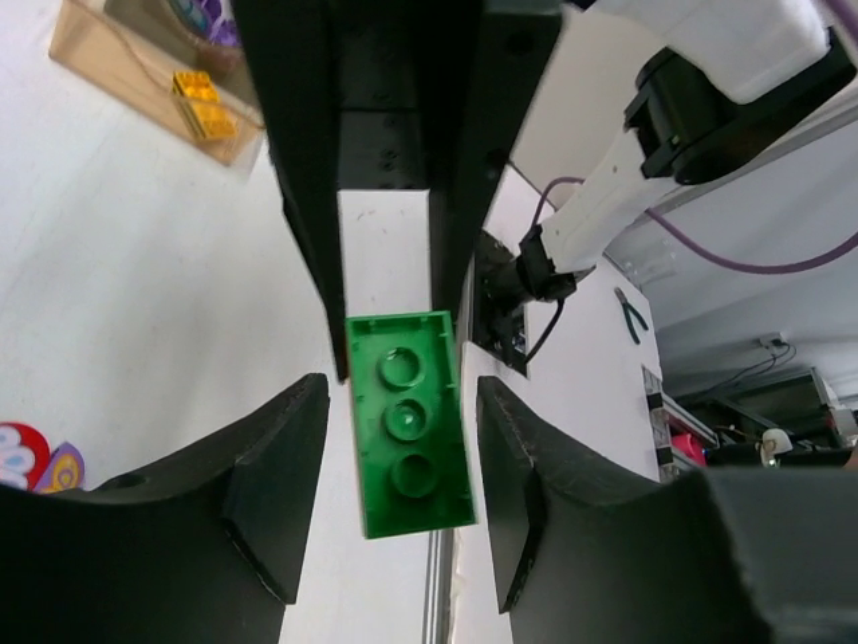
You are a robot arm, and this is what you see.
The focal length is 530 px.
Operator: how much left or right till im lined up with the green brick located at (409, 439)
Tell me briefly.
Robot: Around 0.3cm right.
